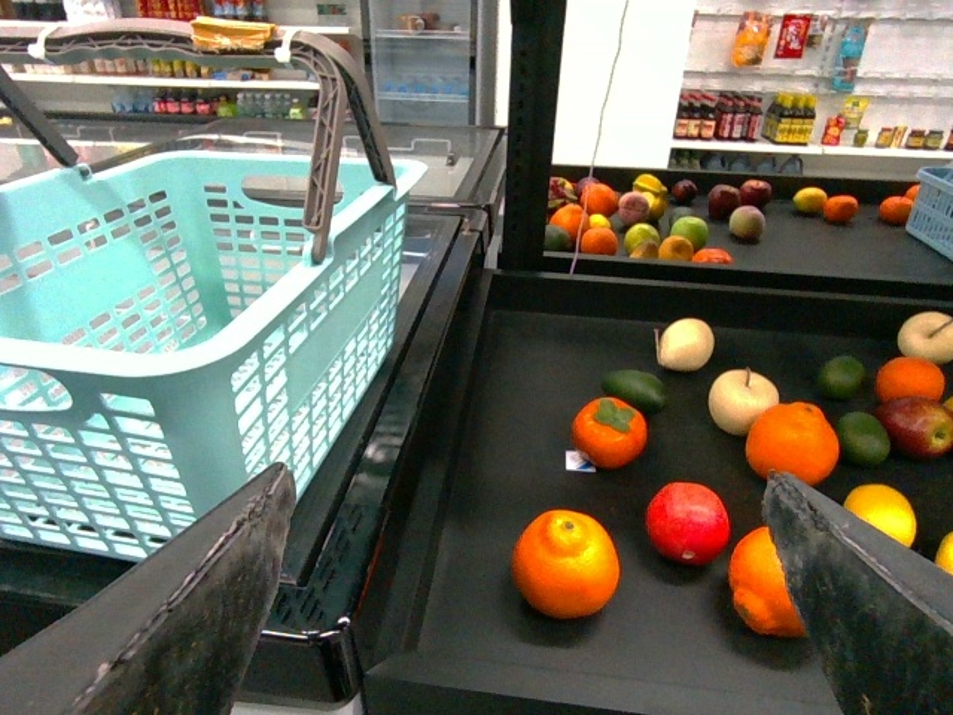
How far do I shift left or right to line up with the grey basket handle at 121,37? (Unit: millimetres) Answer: 195 millimeters to the left.
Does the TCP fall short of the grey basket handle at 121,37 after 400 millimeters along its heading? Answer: No.
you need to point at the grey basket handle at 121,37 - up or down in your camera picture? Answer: Up.
